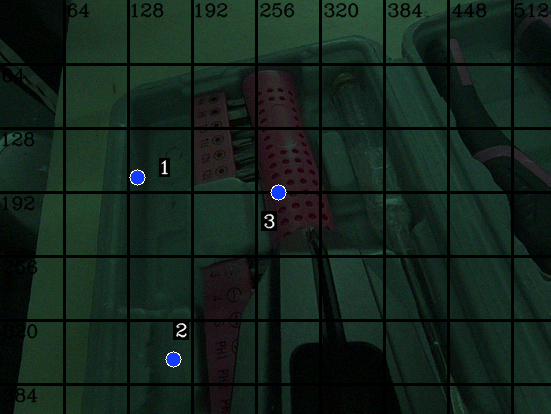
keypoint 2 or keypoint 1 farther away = Keypoint 1.
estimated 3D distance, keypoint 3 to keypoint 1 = 6.2 centimetres.
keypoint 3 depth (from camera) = 12.2 centimetres.
